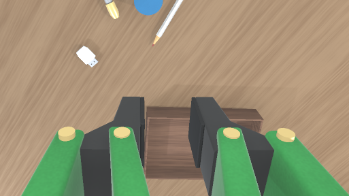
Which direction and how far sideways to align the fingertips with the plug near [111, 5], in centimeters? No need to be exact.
5 cm to the left

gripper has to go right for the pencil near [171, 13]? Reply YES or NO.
YES

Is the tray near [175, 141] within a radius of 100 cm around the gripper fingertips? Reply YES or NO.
YES

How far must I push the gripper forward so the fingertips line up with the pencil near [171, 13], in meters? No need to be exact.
roughly 0.32 m

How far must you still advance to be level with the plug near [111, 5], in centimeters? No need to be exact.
roughly 31 cm

